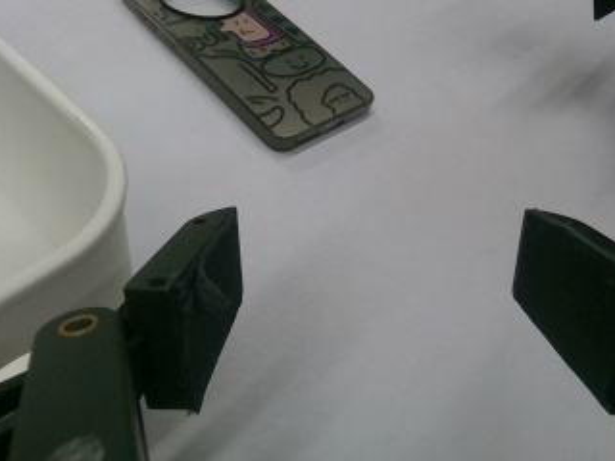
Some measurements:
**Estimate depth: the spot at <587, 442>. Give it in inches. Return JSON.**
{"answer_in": 7}

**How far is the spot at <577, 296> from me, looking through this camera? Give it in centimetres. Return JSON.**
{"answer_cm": 8}

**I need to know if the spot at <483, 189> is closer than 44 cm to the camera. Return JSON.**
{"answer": true}

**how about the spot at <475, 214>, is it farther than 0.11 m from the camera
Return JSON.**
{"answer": true}

